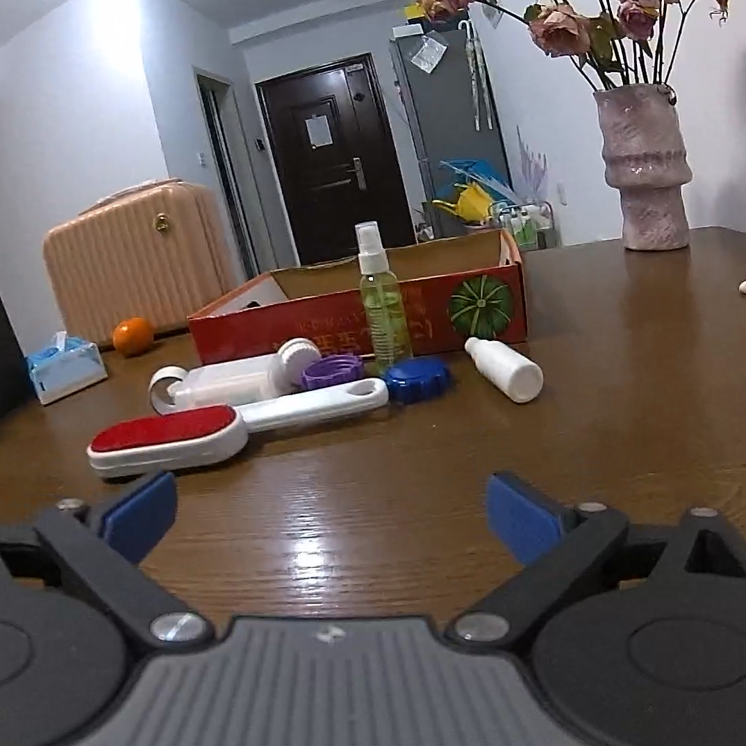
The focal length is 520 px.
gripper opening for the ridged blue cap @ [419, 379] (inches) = 1.9
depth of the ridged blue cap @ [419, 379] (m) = 0.380
